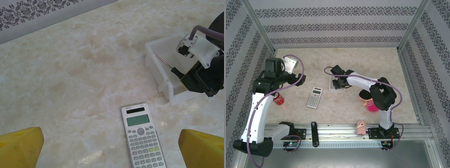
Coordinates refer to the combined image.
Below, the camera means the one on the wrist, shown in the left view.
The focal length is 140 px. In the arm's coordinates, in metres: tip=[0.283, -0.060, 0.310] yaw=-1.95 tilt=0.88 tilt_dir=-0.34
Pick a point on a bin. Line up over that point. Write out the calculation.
Bin: at (164, 79)
Where the gripper would land: (115, 144)
Offset right in the image ≈ 0.128 m
Offset up in the image ≈ 0.154 m
Image right, in the arm's axes = (cos(yaw), sin(yaw)) = (cos(-1.95), sin(-1.95)) = (-0.370, -0.929)
Image up, in the arm's axes = (-sin(yaw), cos(yaw)) = (0.929, -0.370)
Move = offset right × image right + offset up × image up = 0.128 × (-0.370, -0.929) + 0.154 × (0.929, -0.370) = (0.096, -0.176) m
Goal = tip + move = (0.283, -0.060) + (0.096, -0.176) = (0.379, -0.236) m
Distance to move = √(0.096² + (-0.176)²) = 0.200 m
Already lined up (within 0.02 m)? 0.200 ≥ 0.02, so no
